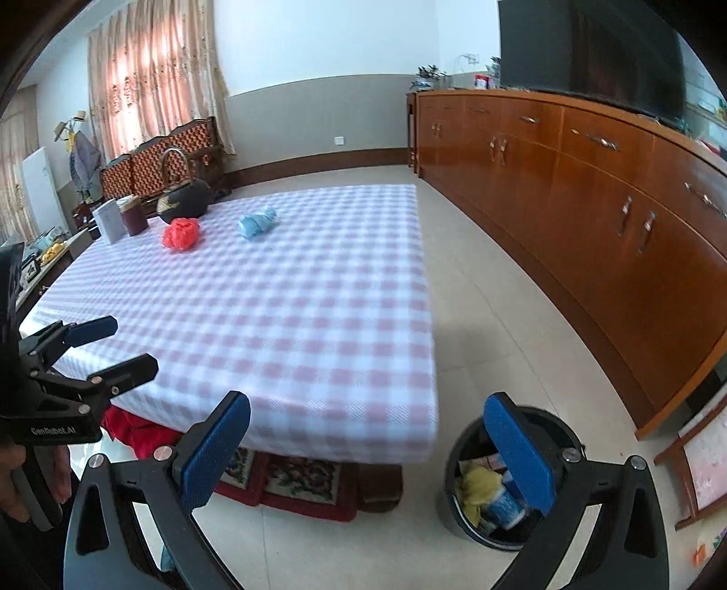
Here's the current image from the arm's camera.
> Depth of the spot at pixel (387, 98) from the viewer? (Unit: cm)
204.2 centimetres
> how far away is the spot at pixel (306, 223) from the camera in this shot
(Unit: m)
0.432 metres
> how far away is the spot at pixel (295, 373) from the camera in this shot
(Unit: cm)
21.3 centimetres
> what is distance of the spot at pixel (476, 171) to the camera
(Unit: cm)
126.2 centimetres
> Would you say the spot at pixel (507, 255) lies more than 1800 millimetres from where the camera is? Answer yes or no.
no
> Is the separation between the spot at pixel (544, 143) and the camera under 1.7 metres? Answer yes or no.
yes
